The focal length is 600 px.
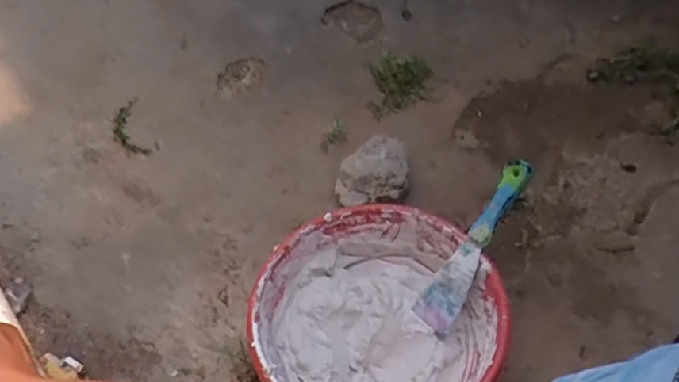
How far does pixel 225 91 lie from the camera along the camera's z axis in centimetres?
94.7

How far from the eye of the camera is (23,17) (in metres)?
1.115

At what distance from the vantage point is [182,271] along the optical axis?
2.463ft

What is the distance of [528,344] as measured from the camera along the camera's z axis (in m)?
0.676

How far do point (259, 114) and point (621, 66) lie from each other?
1.915ft

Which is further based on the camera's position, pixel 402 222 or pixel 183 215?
pixel 183 215

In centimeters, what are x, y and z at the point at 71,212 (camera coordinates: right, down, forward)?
(-36.9, 2.9, 82.0)

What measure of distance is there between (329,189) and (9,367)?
45.8 centimetres

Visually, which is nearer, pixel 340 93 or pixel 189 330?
pixel 189 330

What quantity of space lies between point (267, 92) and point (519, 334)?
526mm

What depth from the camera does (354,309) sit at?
67.2cm

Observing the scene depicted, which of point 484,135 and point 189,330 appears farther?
point 484,135

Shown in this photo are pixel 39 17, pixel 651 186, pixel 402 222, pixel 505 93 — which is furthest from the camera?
pixel 39 17

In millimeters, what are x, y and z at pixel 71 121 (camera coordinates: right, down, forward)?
(-419, -109, 932)

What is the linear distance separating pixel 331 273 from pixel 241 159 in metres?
0.258

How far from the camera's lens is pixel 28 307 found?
2.387ft

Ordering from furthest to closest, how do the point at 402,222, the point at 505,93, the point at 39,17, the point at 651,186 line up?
the point at 39,17 → the point at 505,93 → the point at 651,186 → the point at 402,222

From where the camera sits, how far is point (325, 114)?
0.920m

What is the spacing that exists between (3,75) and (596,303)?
981 millimetres

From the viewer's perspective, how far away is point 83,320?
716mm

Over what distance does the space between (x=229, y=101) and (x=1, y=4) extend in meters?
0.565

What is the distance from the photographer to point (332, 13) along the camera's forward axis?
1060 mm

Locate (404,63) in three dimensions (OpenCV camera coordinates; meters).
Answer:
(0.105, -0.208, 0.971)
